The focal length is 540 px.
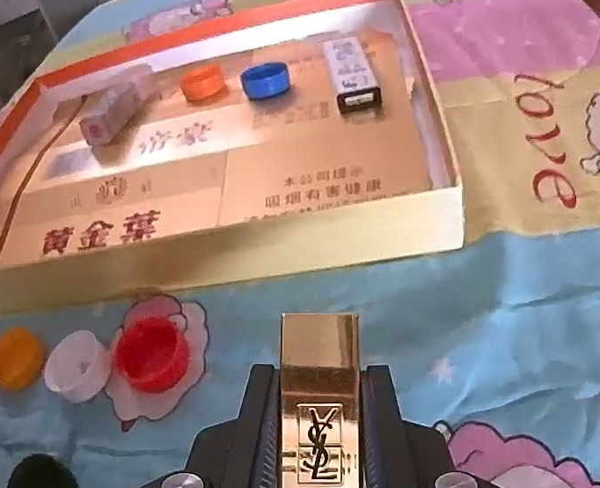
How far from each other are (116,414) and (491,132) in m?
0.221

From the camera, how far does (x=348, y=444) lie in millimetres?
108

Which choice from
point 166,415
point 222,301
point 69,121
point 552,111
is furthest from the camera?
point 69,121

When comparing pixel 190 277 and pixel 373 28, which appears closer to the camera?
pixel 190 277

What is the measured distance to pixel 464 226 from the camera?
22.2cm

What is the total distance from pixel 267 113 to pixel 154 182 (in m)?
0.077

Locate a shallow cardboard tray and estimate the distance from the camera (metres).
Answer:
[194,268], 0.230 metres

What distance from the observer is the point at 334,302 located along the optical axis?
21.4cm

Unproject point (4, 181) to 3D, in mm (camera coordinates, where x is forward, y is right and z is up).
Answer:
(346, -211, 44)

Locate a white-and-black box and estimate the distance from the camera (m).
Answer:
(354,78), 0.295 m

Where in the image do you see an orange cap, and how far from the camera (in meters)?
(14, 356), 0.227 meters

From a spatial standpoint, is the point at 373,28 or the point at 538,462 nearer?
the point at 538,462

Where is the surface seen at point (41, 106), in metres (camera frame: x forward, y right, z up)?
(0.407, -0.216, 0.114)

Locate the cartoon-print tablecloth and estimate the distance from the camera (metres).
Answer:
(599,325), 0.175 metres

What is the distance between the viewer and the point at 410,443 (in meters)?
0.094

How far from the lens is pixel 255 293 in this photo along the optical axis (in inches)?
8.94

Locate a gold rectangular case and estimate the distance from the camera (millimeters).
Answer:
(319, 431), 109 millimeters

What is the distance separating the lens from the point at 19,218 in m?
0.309

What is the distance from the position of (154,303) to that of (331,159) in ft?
0.366

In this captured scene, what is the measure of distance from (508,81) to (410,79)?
5.9 centimetres

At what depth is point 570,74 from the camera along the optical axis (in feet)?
0.938

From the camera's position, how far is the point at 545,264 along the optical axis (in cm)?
19.9

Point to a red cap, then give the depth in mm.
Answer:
[152,351], 213 mm
